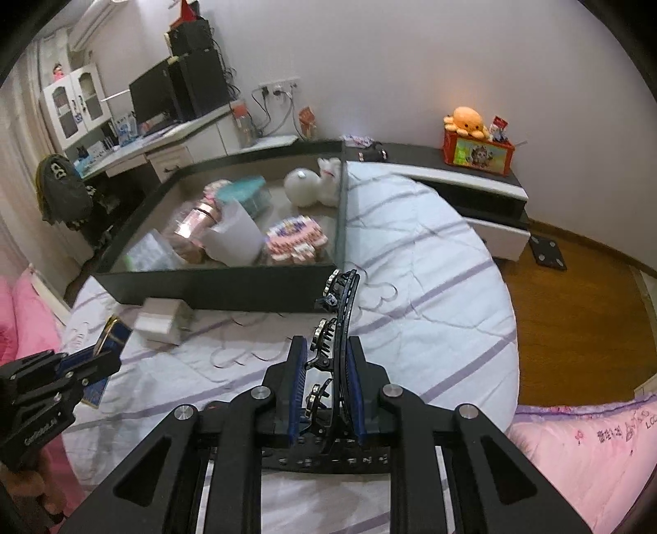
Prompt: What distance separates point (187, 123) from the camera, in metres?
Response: About 0.939 m from the camera.

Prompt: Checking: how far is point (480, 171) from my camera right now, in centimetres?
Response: That's 91.3 cm.

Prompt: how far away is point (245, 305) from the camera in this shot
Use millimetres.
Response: Looks like 201 mm.

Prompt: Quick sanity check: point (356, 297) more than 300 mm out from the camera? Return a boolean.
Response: False

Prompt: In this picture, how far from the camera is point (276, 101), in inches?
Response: The camera is 44.3 in from point (276, 101).

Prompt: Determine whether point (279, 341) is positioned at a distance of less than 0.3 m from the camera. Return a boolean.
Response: True

